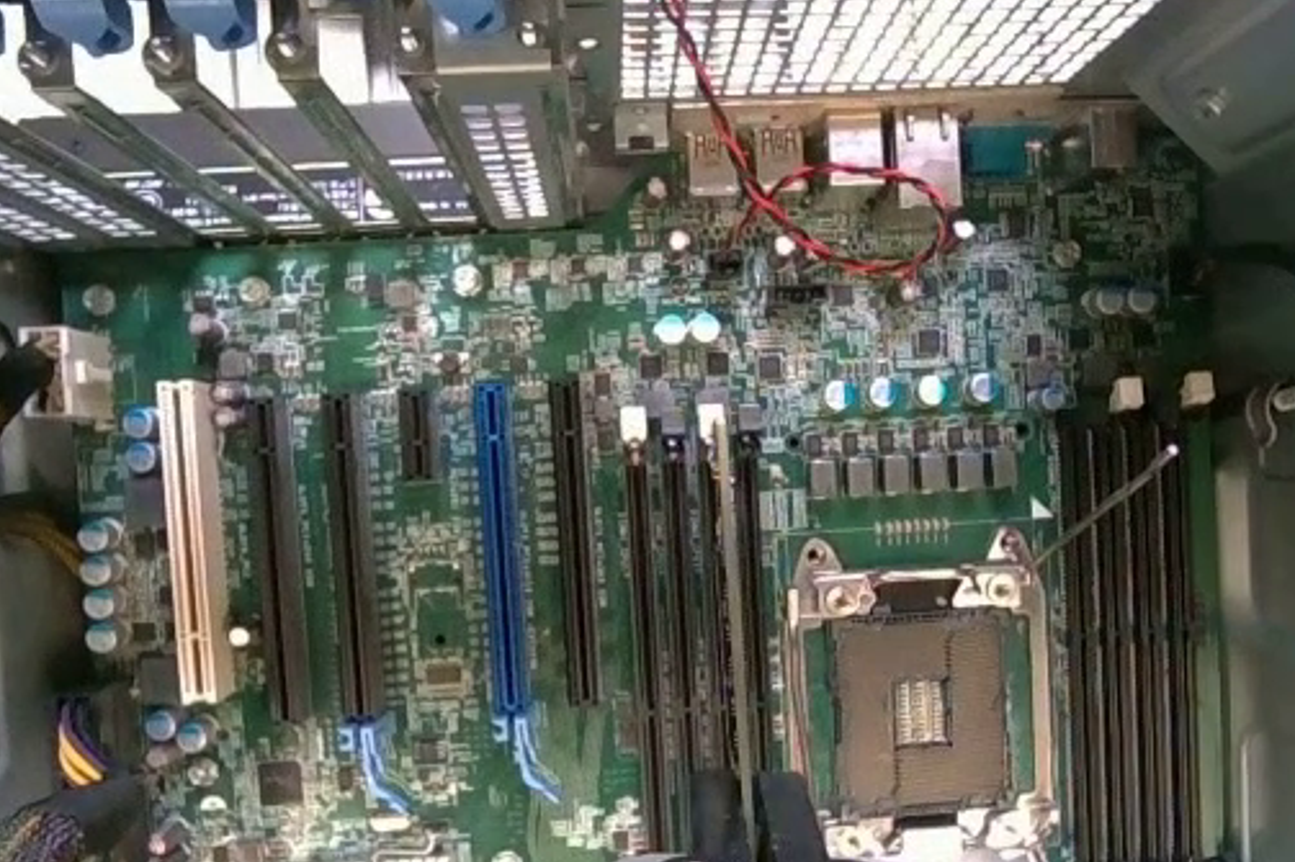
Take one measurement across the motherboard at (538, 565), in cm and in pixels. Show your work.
Actual size ~ 32.3 cm
Endpoints: (91, 622), (1209, 480)
Size in the image = sqrt((1209 - 91)**2 + (622 - 480)**2) = 1127 px
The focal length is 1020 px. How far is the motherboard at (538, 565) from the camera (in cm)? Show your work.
Depth = focal length * actual size / size in the image = 1020 * 32.3 / 1127 = 29.2 cm
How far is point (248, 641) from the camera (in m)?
0.275
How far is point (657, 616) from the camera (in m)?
0.288
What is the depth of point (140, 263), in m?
0.279
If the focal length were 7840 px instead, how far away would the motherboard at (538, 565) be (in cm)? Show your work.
Depth = focal length * actual size / size in the image = 7840 * 32.3 / 1127 = 224.7 cm
